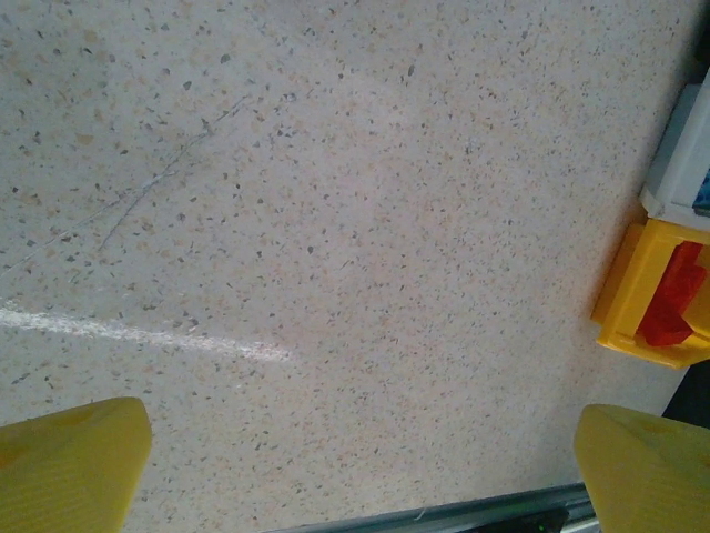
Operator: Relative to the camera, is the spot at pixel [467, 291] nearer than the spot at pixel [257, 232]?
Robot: nope
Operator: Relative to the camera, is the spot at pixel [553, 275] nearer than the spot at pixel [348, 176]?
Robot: nope
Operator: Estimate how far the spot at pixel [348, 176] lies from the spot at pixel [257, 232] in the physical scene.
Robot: 0.055 m
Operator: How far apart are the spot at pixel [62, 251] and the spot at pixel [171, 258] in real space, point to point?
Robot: 0.040 m
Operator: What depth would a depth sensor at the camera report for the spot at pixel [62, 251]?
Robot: 0.167 m
